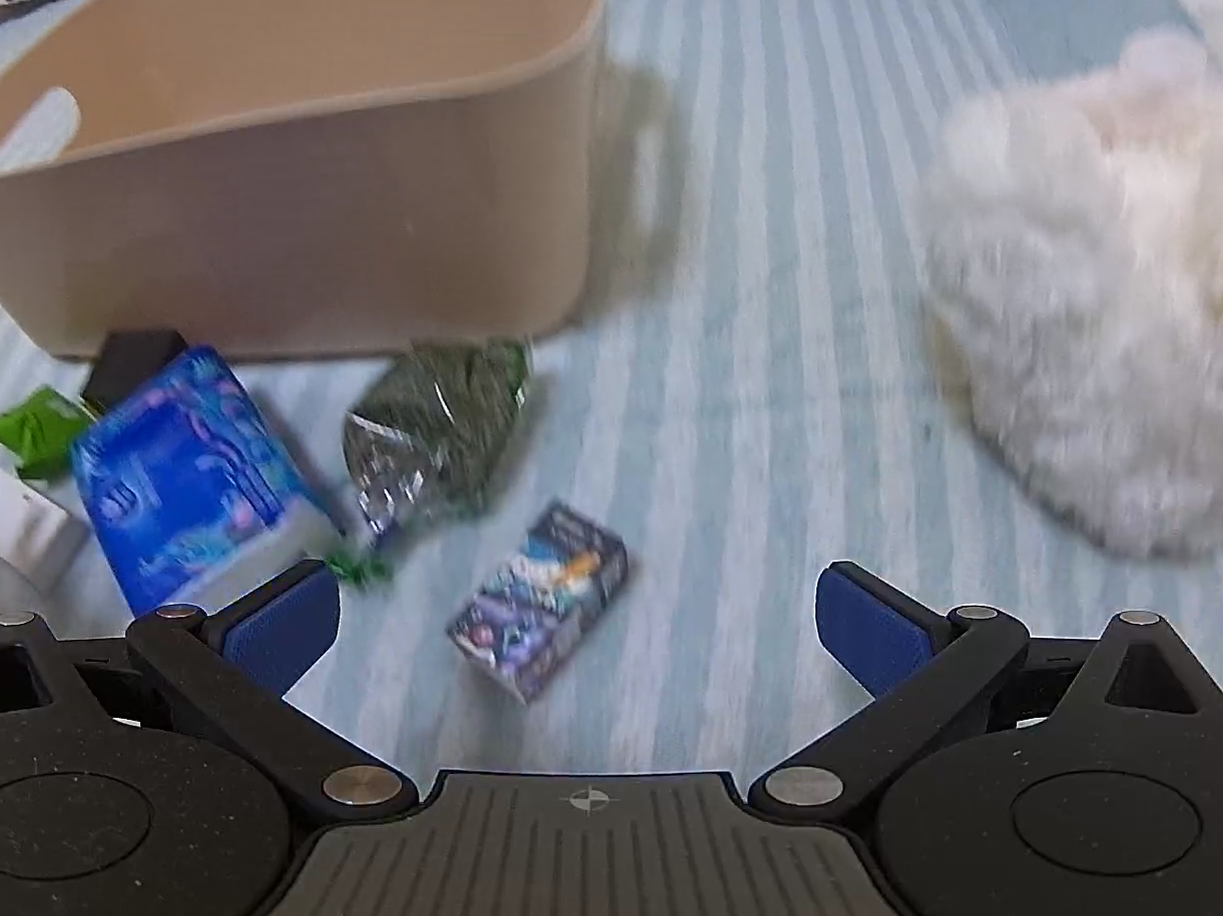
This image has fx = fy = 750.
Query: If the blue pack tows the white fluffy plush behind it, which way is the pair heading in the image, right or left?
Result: left
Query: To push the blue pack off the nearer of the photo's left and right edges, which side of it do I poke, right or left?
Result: right
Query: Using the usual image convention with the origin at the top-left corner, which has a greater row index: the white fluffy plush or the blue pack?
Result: the blue pack
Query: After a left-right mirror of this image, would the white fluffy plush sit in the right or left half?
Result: left
